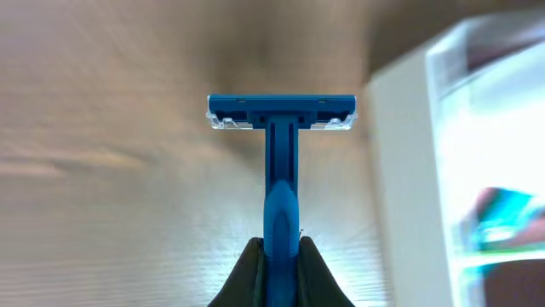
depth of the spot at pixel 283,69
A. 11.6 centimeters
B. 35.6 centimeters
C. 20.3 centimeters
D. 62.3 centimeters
C
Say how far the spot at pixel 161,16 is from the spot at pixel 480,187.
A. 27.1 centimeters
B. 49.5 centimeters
A
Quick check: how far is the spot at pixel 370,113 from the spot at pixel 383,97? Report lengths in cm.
1.5 centimeters
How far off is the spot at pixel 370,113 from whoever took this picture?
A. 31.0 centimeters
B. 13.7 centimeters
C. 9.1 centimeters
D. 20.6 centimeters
D
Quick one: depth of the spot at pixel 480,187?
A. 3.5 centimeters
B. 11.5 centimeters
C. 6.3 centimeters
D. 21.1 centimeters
D
